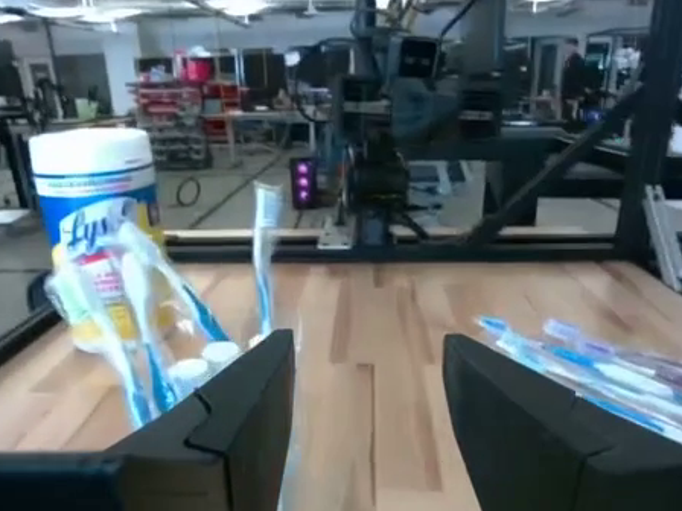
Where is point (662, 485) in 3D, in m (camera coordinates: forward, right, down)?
(0.047, 0.030, 0.022)

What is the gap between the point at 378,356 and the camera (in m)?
0.471

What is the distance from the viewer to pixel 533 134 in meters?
1.039

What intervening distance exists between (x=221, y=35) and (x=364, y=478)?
5129mm

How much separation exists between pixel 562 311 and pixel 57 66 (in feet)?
17.067

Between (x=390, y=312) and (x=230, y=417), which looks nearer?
(x=230, y=417)

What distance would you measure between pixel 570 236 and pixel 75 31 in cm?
509.0

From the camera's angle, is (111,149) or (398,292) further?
(398,292)

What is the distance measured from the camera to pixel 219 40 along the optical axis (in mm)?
4769

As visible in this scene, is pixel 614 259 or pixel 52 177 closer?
pixel 52 177

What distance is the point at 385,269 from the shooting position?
2.265 feet

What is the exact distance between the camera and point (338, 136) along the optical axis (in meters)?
0.504

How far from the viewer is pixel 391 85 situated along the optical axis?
504 millimetres

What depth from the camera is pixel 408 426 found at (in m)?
0.374

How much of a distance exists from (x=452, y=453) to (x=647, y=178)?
0.523 metres

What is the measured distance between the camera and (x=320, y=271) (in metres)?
0.689

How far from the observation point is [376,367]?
0.453 m

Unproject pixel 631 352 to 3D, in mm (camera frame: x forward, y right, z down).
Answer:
(461, 268, 90)

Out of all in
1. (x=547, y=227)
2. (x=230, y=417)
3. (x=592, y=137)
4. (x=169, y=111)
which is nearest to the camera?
(x=230, y=417)

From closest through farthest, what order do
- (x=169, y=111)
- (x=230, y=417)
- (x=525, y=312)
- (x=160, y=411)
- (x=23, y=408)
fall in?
(x=230, y=417)
(x=160, y=411)
(x=23, y=408)
(x=525, y=312)
(x=169, y=111)

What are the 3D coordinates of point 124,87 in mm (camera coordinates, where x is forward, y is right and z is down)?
(4657, -2080, -1608)

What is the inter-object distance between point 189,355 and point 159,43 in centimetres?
497.9

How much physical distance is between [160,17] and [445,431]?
5.204 meters
